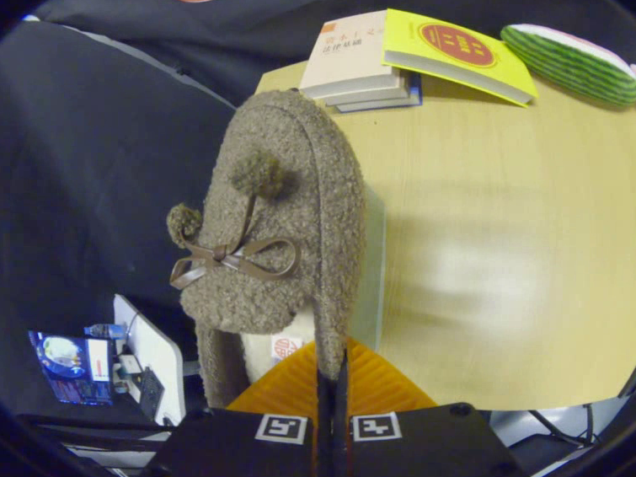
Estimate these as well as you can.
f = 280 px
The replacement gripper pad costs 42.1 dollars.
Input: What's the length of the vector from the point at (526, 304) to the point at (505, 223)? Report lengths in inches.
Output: Roughly 5.3 inches
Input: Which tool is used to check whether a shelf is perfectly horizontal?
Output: A spirit level
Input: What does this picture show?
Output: A gripper is at a fuzzy brown hat with a bow at the edge of a light wooden table, with books and a green striped item further back.
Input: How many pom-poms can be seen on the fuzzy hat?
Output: Two
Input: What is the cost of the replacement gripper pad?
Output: The replacement gripper pad costs 42.1 dollars.
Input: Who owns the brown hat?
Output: The photo can't tell me that.
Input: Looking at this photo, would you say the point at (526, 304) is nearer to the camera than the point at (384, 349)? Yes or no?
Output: Yes
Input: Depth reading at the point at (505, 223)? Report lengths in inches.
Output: Roughly 12.7 inches
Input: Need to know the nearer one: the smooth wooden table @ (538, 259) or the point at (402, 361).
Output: The smooth wooden table @ (538, 259)
